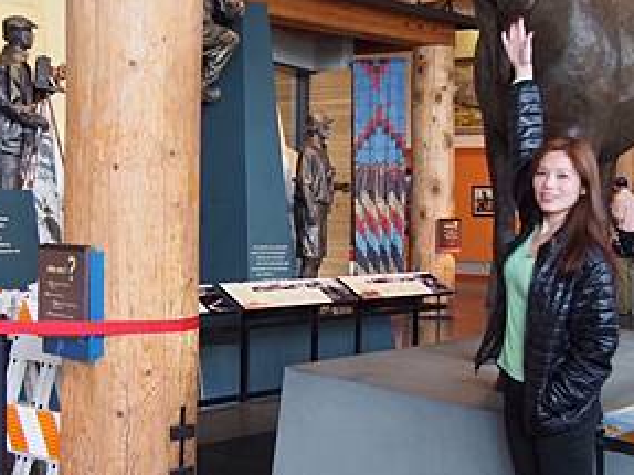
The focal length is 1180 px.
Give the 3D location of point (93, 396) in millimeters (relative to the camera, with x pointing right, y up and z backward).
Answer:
(-697, -497, -3669)

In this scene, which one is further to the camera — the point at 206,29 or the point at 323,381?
the point at 206,29

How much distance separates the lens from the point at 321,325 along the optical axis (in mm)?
7965

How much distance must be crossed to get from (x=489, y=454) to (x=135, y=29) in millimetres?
1652

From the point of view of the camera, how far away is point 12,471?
453 cm

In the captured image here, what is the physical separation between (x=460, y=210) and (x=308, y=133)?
883 centimetres

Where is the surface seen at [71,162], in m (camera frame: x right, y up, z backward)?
(-0.78, 0.24, -3.74)

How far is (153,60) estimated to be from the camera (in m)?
3.64

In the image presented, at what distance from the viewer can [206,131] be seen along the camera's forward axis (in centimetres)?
755

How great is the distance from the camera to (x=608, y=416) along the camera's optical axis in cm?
318

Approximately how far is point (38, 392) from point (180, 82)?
1.42 m

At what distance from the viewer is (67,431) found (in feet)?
12.3

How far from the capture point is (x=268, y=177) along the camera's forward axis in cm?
753

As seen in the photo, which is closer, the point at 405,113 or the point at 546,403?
the point at 546,403

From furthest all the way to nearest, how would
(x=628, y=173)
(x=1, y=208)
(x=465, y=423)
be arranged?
(x=628, y=173) → (x=1, y=208) → (x=465, y=423)

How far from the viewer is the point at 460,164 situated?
20.4 metres

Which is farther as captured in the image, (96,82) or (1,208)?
(1,208)

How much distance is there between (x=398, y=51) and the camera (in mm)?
16586

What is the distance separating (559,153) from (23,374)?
2.65 metres

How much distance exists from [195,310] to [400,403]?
798 millimetres

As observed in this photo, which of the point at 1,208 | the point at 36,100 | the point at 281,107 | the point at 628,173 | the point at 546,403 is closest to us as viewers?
the point at 546,403

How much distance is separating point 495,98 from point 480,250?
1674cm

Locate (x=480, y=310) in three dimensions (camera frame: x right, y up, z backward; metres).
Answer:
(1.88, -0.84, -13.52)
